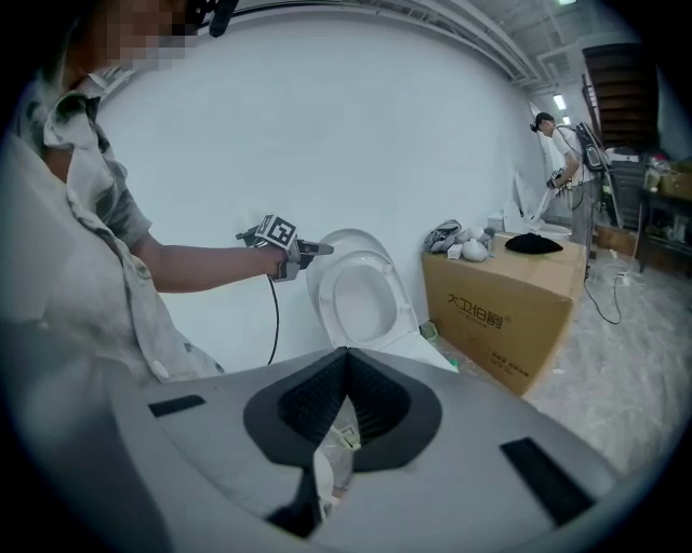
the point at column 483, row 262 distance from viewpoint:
697mm
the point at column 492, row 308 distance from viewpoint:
622mm
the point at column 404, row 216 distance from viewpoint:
939mm
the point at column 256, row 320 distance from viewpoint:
794mm
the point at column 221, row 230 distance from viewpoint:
652mm
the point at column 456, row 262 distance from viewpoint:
792mm
